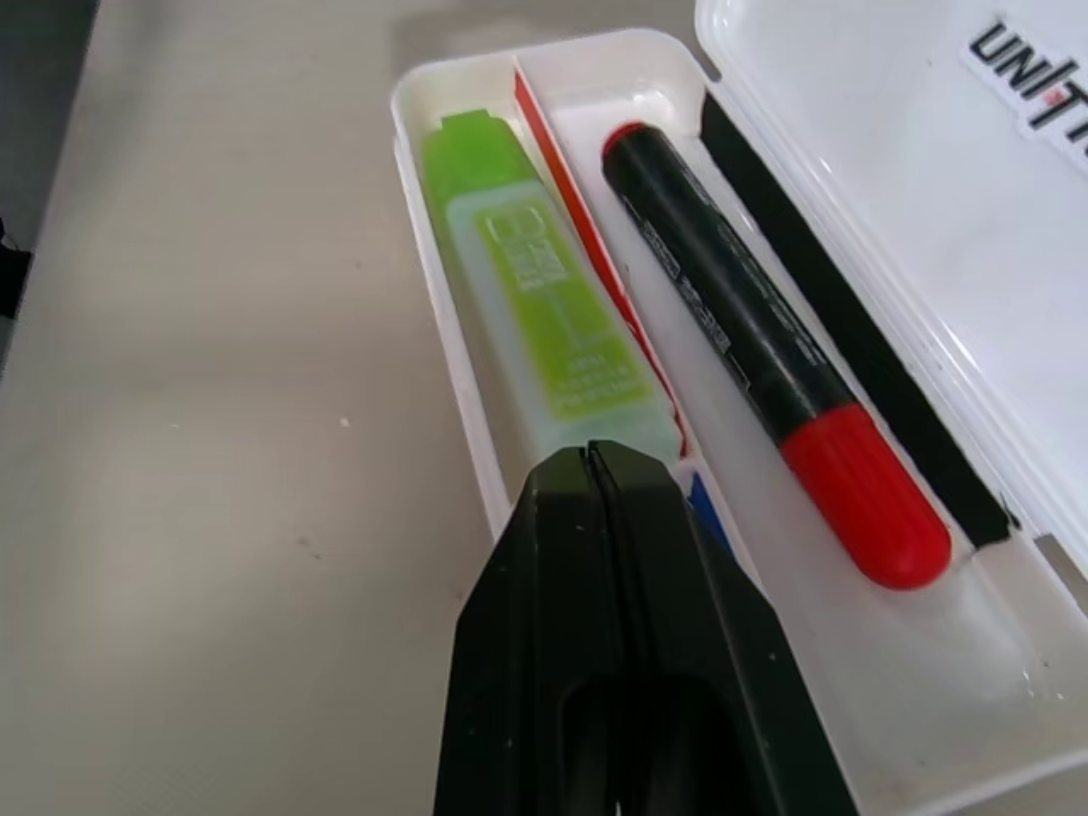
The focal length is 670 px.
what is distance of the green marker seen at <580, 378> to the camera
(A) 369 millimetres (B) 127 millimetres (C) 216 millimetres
B

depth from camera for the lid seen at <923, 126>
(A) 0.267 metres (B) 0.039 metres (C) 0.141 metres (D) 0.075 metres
C

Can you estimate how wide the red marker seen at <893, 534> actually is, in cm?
1.8 centimetres

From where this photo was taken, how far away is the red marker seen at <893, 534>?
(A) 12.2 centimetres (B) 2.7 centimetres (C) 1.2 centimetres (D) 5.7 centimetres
A

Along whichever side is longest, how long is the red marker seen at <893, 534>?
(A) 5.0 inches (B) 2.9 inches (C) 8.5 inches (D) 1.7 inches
A

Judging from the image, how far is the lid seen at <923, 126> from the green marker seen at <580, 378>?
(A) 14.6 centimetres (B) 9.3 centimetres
B

